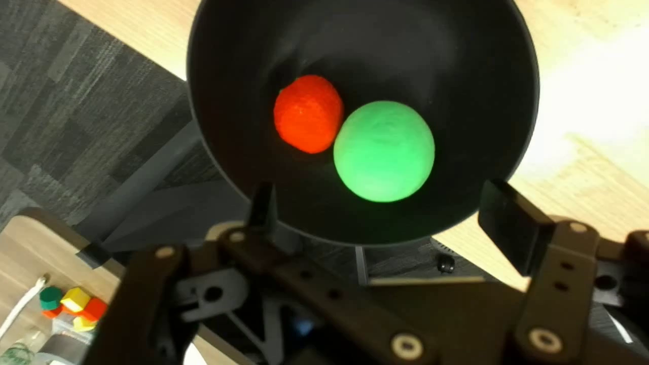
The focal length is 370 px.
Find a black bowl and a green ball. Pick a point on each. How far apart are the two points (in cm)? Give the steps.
Black bowl: pixel (436, 55), depth ≈ 21.4 cm
Green ball: pixel (384, 147), depth ≈ 18.8 cm
Gap in the image plane ≈ 6.5 cm
Depth gap = 21.4 - 18.8 = 2.6 cm
Total distance = √(gap in the image plane² + depth gap²) = √(6.5² + 2.6²) = 7.0 cm
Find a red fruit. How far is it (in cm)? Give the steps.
Location: (307, 112)
Opposite edges: (292, 145), (325, 79)
Span in the image = √((325 - 292)² + (145 - 79)²) = 74 px
Physical span ≈ 4.3 cm
Depth = focal length × physical span / span in the image = 370 × 4.3 / 74 = 21.5 cm
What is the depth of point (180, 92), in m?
1.20
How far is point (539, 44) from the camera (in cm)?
20.4
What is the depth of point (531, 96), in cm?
17.2
